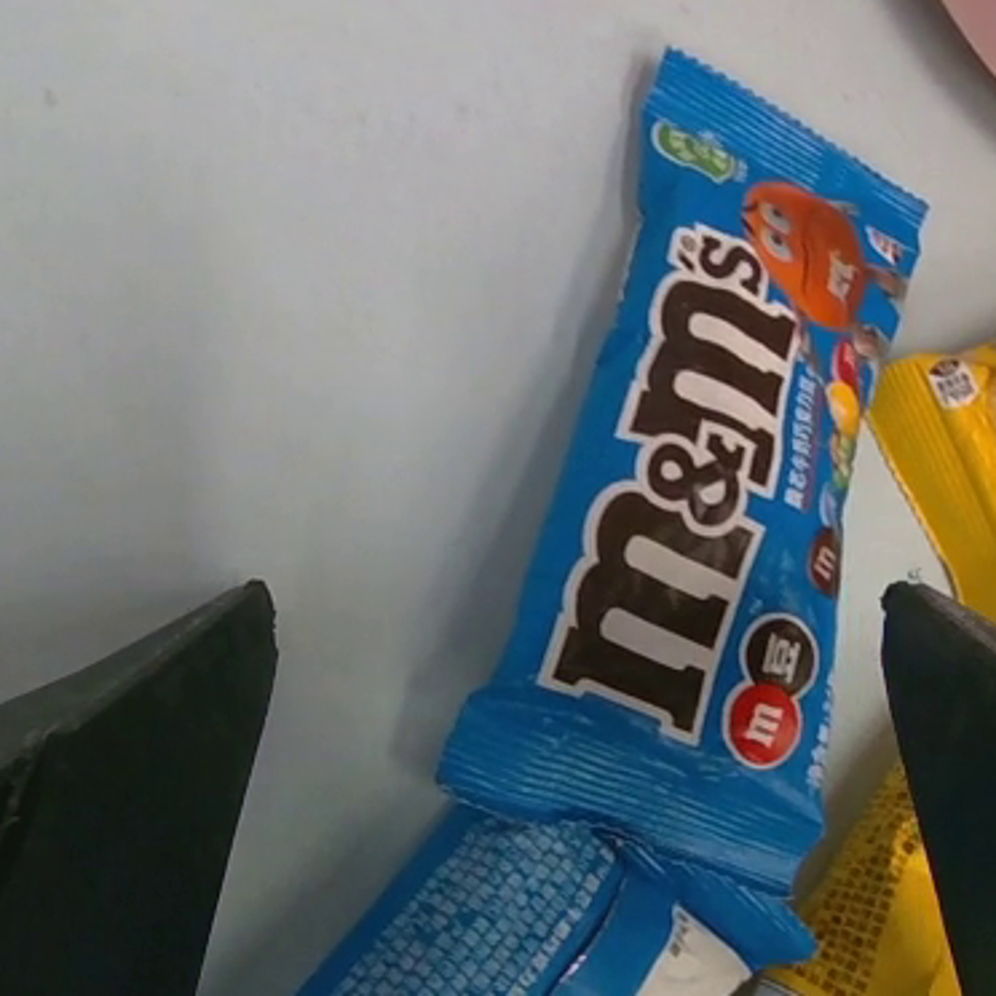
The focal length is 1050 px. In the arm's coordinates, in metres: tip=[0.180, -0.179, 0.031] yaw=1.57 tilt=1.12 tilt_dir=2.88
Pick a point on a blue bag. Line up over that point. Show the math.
Blue bag: pixel (657, 702)
Spot straight below the gripper: (557, 616)
Gap right in the image ≈ 0.015 m
Gap up in the image ≈ -0.013 m
Image right, in the arm's axes = (cos(yaw), sin(yaw)) = (cos(1.57), sin(1.57)) = (0.001, 1.000)
Image up, in the arm's axes = (-sin(yaw), cos(yaw)) = (-1.000, 0.001)
Move = gap right · image right + gap up · image up = 0.015 · (0.001, 1.000) + (-0.013) · (-1.000, 0.001) = (0.013, 0.015) m
New position = tip + move = (0.180, -0.179) + (0.013, 0.015) = (0.193, -0.164) m
Length of the move = √(0.013² + 0.015²) = 0.01985 m
Lined up before the move (within 0.02 m)? 0.01985 < 0.02, so yes
